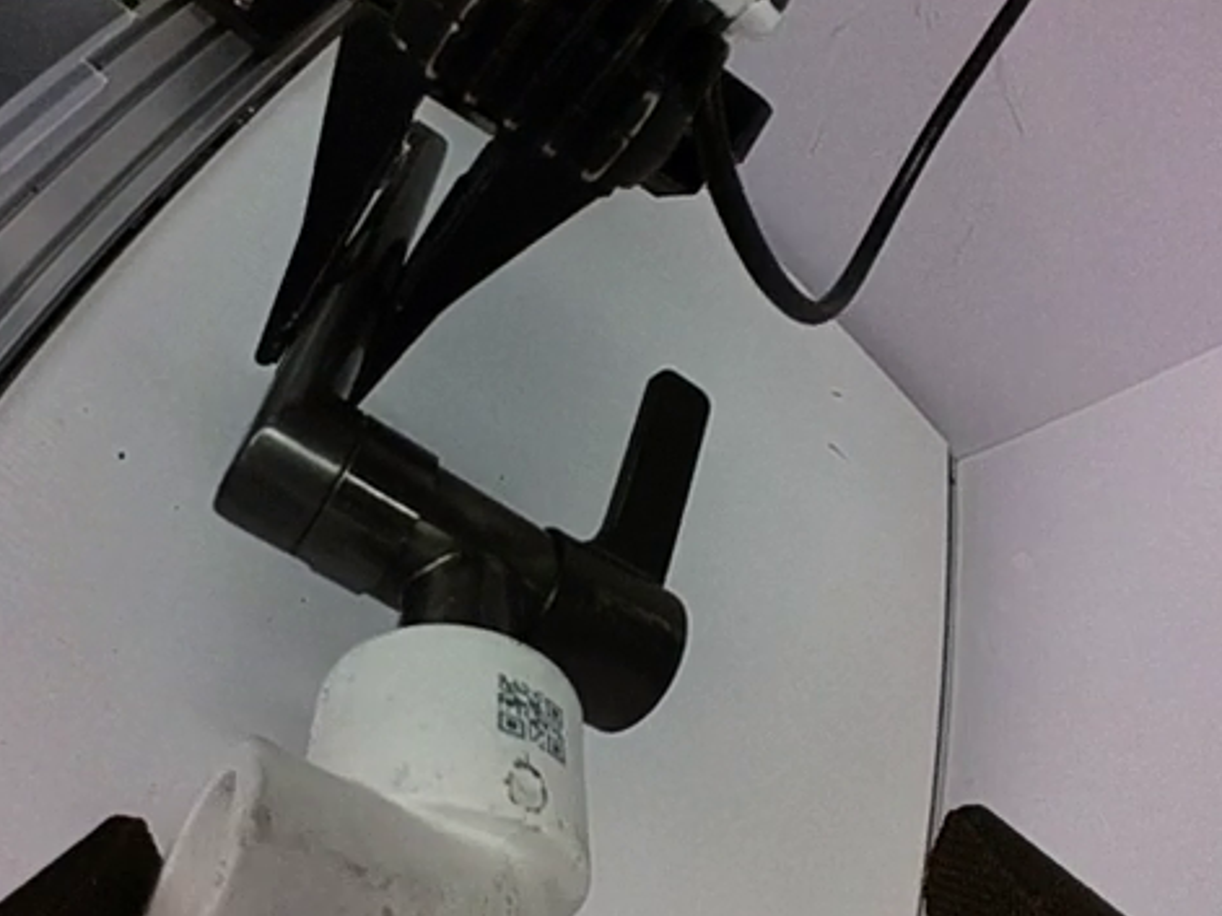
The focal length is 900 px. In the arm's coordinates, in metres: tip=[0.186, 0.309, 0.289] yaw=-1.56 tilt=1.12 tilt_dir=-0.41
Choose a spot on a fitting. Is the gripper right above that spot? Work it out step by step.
Fitting: pixel (387, 857)
Where the gripper would land: (569, 867)
Gap right in the image ≈ -0.027 m
Gap up in the image ≈ 0.000 m
Image right, in the arm's axes = (cos(yaw), sin(yaw)) = (cos(-1.56), sin(-1.56)) = (0.011, -1.000)
Image up, in the arm's axes = (-sin(yaw), cos(yaw)) = (1.000, 0.011)
Move = gap right × image right + gap up × image up = -0.027 × (0.011, -1.000) + 0.000 × (1.000, 0.011) = (0.000, 0.027) m
Target = tip + move = (0.186, 0.309) + (0.000, 0.027) = (0.186, 0.336) m
Length of the move = √(0.000² + 0.027²) = 0.027 m
Lined up (within 0.02 m)? 0.027 ≥ 0.02, so no
